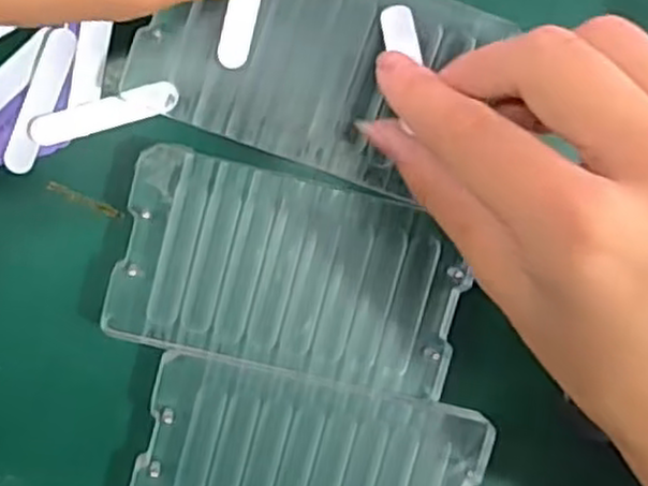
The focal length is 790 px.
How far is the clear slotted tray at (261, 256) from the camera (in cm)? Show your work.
Endpoints: (127, 207), (469, 287)
True size: about 12.3 cm
Size in pixels = sqrt((469 - 127)^2 + (287 - 207)^2) = 351 px
Distance = focal length * true size / size in pixels = 790 * 12.3 / 351 = 27.7 cm
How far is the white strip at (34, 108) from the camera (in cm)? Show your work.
Endpoints: (64, 26), (18, 175)
True size: about 5.3 cm
Size in pixels = sqrt((64 - 18)^2 + (175 - 26)^2) = 156 px
Distance = focal length * true size / size in pixels = 790 * 5.3 / 156 = 26.8 cm
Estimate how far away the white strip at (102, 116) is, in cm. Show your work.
Endpoints: (28, 136), (177, 93)
True size: about 5.3 cm
Size in pixels = sqrt((177 - 28)^2 + (136 - 93)^2) = 155 px
Distance = focal length * true size / size in pixels = 790 * 5.3 / 155 = 27.0 cm
